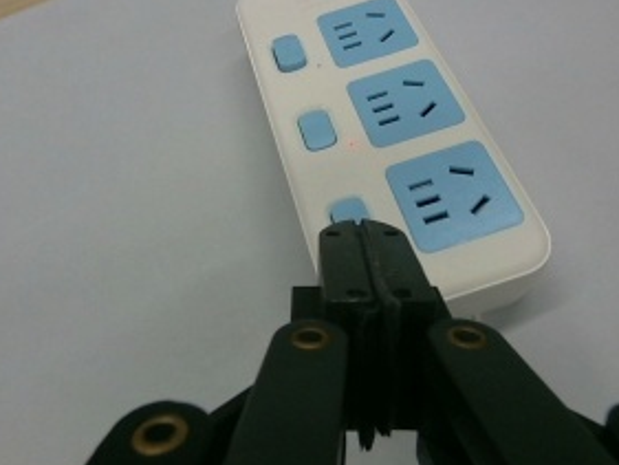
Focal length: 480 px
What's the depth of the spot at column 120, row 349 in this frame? 6.9 in
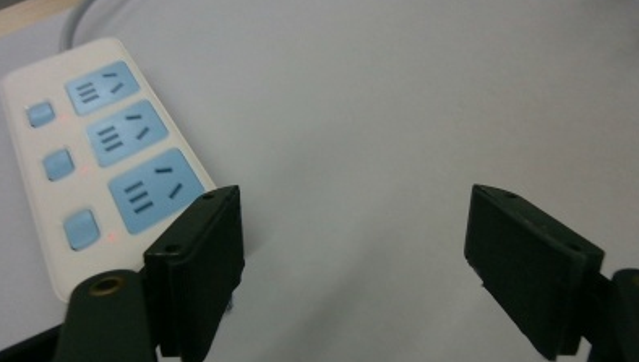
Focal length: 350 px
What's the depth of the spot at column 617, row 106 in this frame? 8.6 in
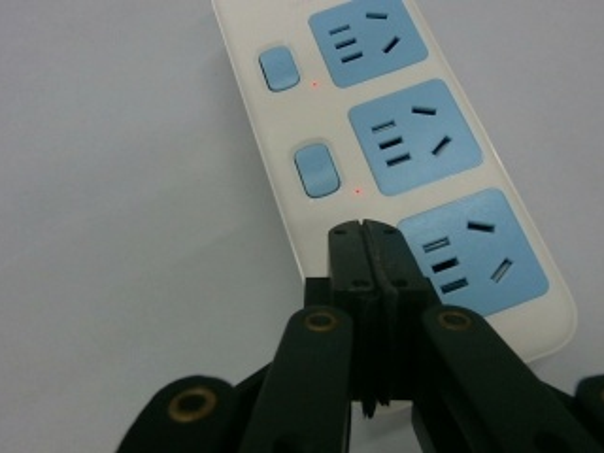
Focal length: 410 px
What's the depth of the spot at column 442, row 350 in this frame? 2.5 in
